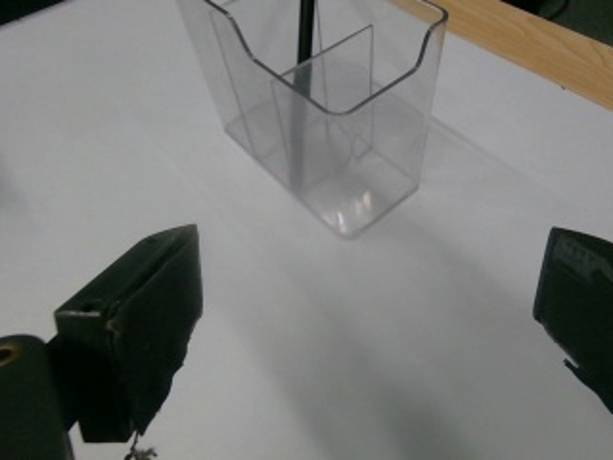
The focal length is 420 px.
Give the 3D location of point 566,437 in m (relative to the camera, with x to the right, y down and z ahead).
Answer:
(0.104, 0.083, 0.160)

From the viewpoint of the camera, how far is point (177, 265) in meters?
0.075

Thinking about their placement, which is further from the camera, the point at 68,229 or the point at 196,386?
the point at 68,229

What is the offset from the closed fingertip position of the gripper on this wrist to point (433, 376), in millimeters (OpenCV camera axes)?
(42, 58, 68)

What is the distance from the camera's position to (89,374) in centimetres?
6.2

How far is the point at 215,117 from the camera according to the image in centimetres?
29.5

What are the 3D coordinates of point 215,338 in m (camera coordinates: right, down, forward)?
(-0.044, 0.052, 0.203)

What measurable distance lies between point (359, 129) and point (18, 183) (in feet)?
0.779

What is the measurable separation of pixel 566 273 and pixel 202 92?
0.946 feet

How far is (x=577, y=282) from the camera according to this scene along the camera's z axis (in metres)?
0.076

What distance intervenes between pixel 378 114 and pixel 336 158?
0.081 ft

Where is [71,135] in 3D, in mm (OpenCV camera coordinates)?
(-165, -67, 301)

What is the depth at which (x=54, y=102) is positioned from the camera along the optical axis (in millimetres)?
324

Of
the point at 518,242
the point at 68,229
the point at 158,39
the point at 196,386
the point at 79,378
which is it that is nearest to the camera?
the point at 79,378

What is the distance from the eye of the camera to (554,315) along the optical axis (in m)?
0.084

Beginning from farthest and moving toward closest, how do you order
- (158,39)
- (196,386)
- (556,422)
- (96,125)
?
(158,39) > (96,125) > (196,386) > (556,422)

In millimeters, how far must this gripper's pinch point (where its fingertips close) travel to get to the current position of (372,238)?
114

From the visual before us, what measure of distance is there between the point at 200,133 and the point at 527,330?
23.1 cm

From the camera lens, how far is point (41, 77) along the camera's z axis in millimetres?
346

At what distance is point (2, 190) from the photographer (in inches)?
10.89

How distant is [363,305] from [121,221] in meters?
0.151

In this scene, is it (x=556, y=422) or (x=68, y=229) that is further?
(x=68, y=229)

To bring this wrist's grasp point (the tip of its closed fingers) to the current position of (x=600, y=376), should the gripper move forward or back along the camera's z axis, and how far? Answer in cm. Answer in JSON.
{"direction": "back", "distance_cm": 3.8}

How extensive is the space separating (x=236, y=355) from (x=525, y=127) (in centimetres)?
22.0

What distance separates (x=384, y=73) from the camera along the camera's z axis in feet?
0.690

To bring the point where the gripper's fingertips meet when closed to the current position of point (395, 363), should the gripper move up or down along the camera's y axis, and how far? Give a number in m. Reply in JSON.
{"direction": "down", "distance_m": 0.054}

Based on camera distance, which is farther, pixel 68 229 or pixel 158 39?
pixel 158 39
